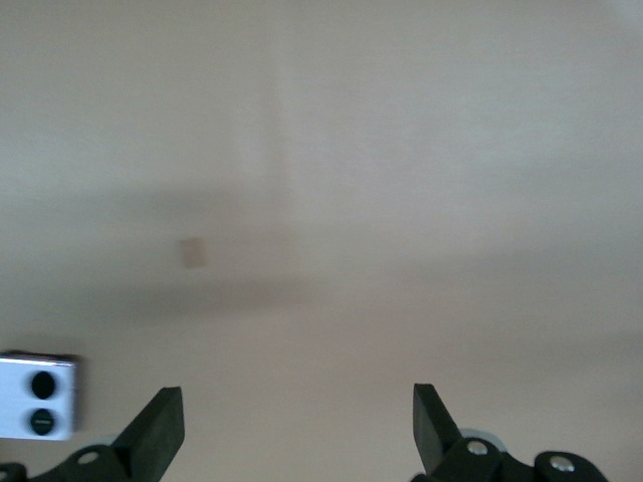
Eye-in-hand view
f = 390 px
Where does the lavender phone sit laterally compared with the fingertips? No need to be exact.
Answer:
left 278 millimetres
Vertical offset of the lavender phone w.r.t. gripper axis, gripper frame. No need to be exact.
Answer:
down 110 millimetres
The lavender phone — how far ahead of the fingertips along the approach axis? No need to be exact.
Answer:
roughly 214 millimetres
